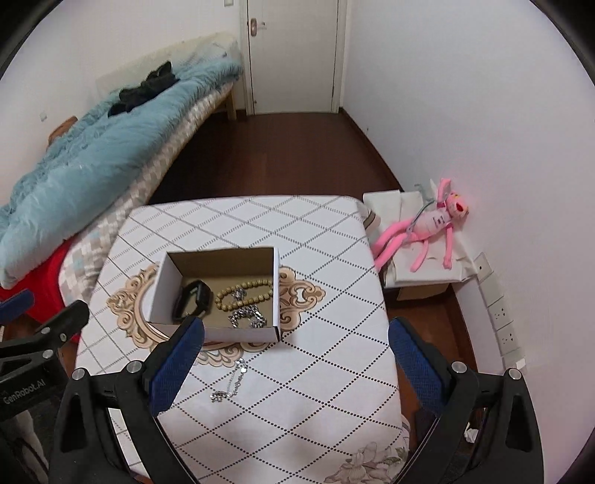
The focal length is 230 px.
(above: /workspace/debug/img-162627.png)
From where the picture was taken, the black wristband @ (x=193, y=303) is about 339mm away.
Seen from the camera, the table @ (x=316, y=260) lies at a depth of 395mm.
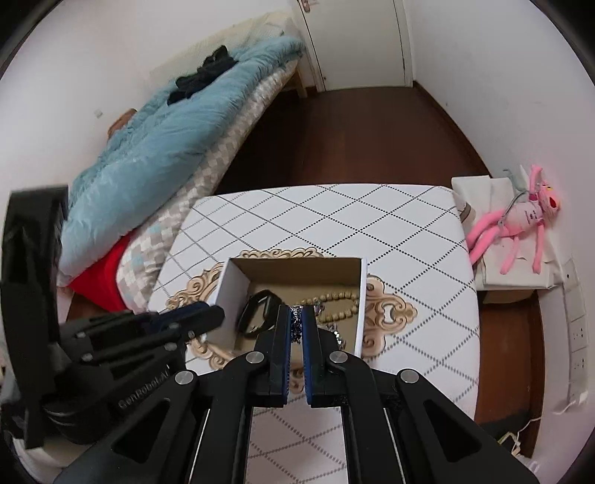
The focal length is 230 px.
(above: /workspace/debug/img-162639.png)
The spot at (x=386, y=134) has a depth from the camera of 1193mm.
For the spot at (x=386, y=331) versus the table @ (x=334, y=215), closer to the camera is the spot at (x=386, y=331).
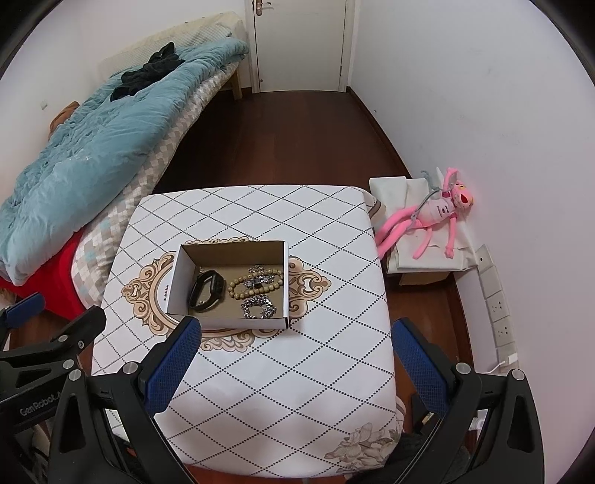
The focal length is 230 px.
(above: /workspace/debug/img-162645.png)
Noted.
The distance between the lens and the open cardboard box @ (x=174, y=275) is 316mm.
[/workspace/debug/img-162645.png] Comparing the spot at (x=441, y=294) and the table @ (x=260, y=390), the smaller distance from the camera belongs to the table @ (x=260, y=390).
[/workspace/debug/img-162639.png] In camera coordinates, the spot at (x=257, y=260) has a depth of 291mm.
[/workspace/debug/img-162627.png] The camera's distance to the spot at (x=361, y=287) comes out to 362mm.
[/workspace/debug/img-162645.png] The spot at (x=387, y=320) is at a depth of 348mm.
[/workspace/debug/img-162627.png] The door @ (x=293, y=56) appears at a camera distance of 1486mm.
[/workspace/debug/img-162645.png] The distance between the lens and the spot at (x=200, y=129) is 1483mm.
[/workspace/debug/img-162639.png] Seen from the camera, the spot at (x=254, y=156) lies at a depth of 1391mm.
